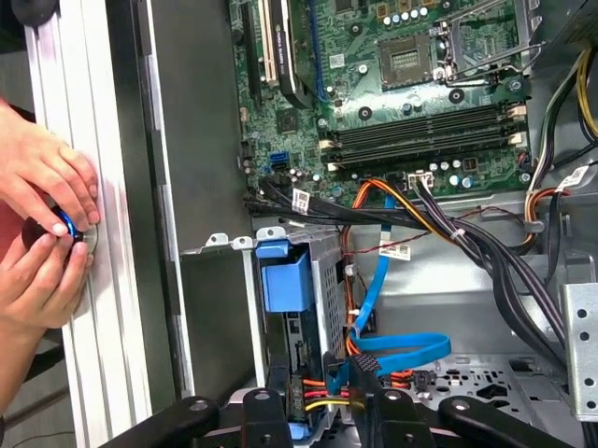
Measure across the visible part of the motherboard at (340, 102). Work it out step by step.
Real size ~ 24.7 cm
Edges: (239, 102), (525, 102)
Size in pixels = 525 - 239 = 286 px
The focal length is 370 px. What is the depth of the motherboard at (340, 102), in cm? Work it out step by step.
Depth = focal length * real size / size in pixels = 370 * 24.7 / 286 = 32.0 cm
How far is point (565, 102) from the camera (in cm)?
28.2
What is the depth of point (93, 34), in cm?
44.0
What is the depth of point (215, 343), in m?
0.27
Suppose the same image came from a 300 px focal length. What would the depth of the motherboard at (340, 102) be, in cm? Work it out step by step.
Depth = focal length * real size / size in pixels = 300 * 24.7 / 286 = 25.9 cm
